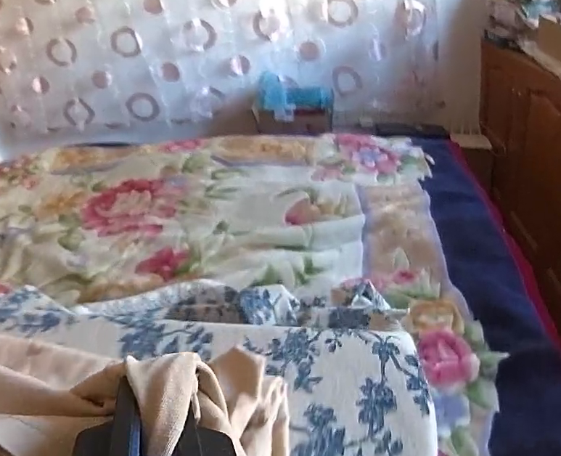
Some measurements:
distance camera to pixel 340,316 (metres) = 0.60
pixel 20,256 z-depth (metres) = 0.86
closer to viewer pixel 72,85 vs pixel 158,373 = pixel 158,373
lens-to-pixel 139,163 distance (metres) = 1.24
